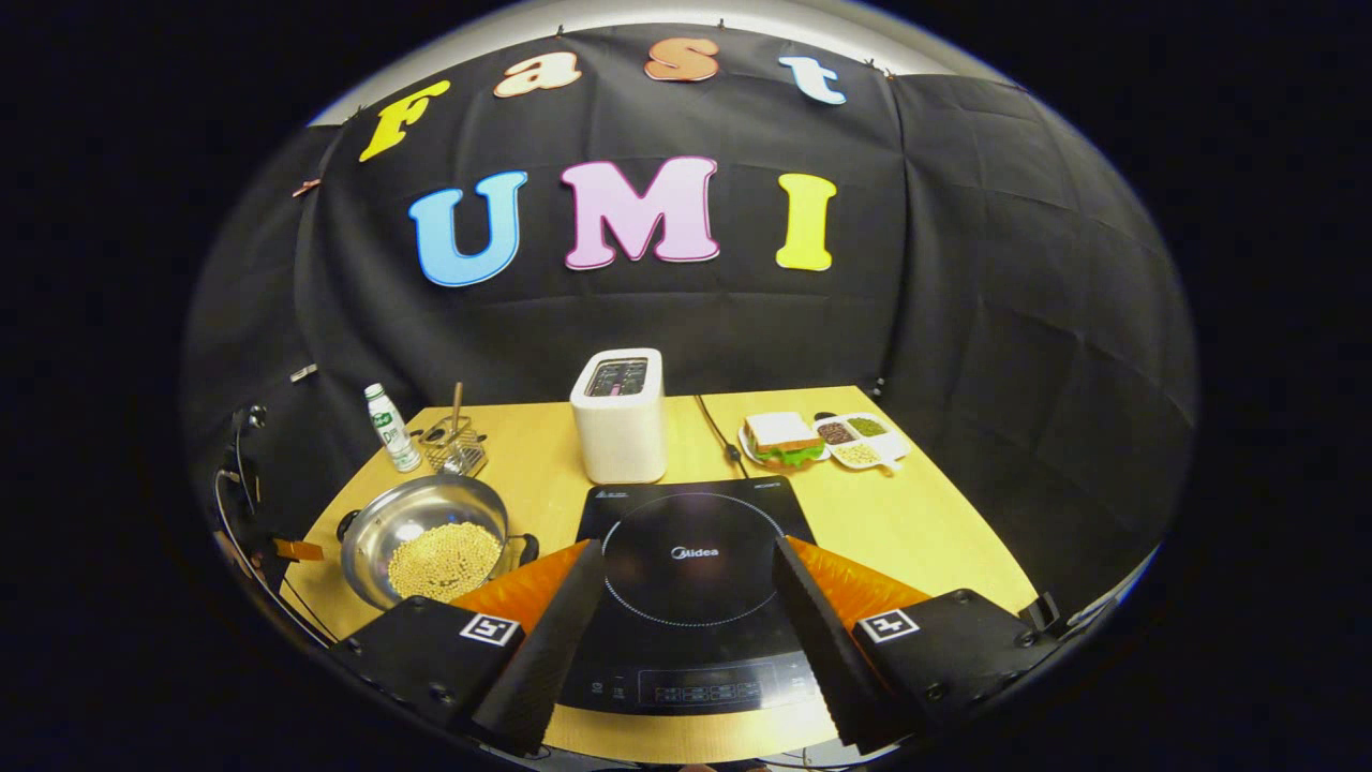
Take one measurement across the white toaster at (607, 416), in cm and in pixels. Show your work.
Real size: about 12.8 cm
Edges: (574, 418), (663, 414)
Size in pixels = sqrt((663 - 574)^2 + (418 - 414)^2) = 89 px
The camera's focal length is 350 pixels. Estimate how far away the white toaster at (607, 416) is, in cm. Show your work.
Distance from the camera = focal length * real size / size in pixels = 350 * 12.8 / 89 = 50.3 cm
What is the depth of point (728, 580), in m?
0.307
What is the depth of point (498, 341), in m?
0.835
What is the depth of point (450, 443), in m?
0.498
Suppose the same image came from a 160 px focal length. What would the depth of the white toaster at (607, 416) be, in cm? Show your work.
Distance from the camera = focal length * real size / size in pixels = 160 * 12.8 / 89 = 23.0 cm
